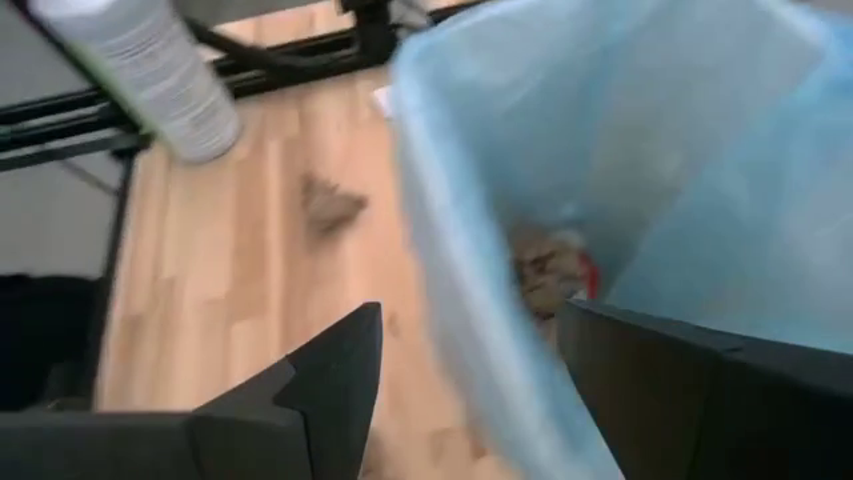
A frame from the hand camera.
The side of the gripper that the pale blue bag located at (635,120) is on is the right.
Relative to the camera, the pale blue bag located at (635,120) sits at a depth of 28 cm.
